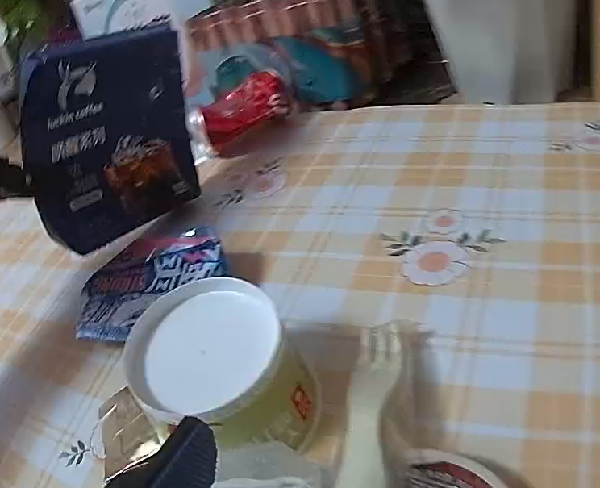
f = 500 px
lens-to-wrapper located at (148, 284) distance: 302 millimeters
Euclidean the coffee box located at (108, 143)–the spot at (431, 63): 425 millimeters
range to the spot at (272, 350): 186 millimeters
the coffee box located at (108, 143) depth (from camera): 322 millimeters
the spot at (147, 238) or the spot at (589, 485) nearer camera: The spot at (589, 485)
camera-nearest of the spot at (131, 196) and the spot at (488, 235): The spot at (488, 235)
the spot at (431, 63) z-depth: 586 millimeters
